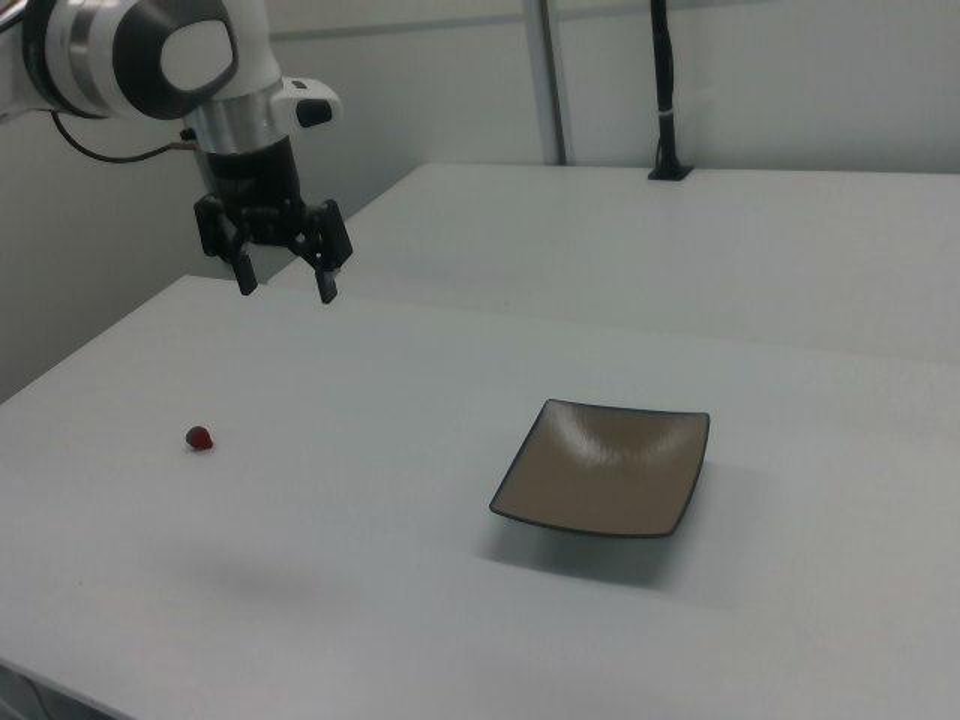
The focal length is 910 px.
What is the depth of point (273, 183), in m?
0.816
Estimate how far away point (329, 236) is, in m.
0.842
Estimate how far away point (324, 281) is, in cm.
88.4
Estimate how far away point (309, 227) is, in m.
0.876
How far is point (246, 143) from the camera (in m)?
0.781
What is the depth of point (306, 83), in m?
0.826
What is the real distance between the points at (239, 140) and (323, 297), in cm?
17.8
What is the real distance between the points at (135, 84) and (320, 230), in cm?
22.2
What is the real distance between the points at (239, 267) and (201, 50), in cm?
26.5
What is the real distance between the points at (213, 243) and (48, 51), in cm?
25.3
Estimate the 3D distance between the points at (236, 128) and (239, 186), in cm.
5.8
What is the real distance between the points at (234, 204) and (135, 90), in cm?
17.2
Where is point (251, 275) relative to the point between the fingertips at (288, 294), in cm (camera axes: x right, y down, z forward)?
-4.0, -2.1, 0.9
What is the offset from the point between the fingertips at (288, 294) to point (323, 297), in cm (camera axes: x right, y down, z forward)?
4.0, 0.5, -2.7
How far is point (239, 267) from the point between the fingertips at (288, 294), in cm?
5.5
